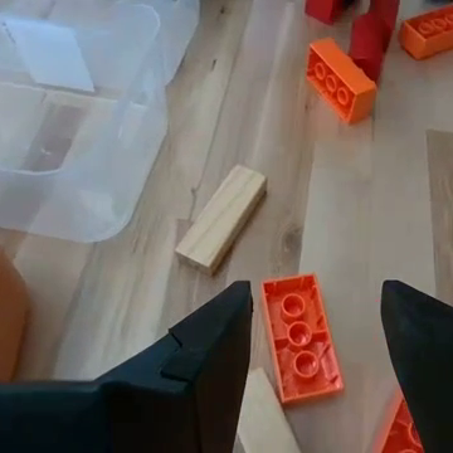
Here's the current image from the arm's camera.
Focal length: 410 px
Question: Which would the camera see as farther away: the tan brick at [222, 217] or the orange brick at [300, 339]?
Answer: The tan brick

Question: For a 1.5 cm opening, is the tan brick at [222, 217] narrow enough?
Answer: No

